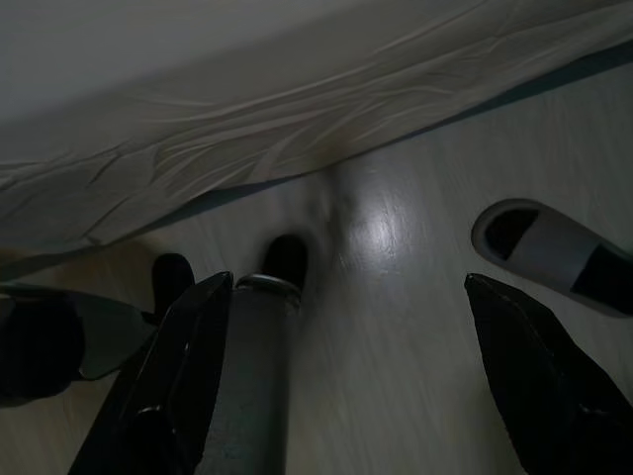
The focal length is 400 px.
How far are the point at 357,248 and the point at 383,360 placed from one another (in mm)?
188

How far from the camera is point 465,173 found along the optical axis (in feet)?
2.014

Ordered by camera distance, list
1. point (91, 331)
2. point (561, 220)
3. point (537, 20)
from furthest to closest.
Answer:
point (561, 220), point (91, 331), point (537, 20)

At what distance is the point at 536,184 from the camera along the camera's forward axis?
593 millimetres

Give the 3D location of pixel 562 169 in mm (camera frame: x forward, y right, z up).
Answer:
(575, 354, 90)

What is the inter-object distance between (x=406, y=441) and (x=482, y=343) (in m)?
0.645

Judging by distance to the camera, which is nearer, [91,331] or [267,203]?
[91,331]

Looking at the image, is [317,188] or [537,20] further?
[317,188]

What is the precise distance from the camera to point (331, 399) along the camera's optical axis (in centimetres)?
66.0

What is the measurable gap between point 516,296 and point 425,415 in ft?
2.104

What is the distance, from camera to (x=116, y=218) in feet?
1.065

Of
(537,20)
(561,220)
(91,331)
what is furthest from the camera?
(561,220)

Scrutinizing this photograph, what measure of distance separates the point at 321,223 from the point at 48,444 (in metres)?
0.610

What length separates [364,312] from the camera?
2.125ft

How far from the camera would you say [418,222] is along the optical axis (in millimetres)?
627

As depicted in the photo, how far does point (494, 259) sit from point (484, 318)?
544mm

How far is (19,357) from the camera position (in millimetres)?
304

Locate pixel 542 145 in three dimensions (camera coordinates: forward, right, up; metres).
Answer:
(0.586, 0.332, 0.127)

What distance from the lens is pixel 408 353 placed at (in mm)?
648

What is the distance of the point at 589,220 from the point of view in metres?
0.561

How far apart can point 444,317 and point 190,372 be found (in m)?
0.616

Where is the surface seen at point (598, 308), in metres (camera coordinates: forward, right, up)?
(0.556, 0.394, -0.106)
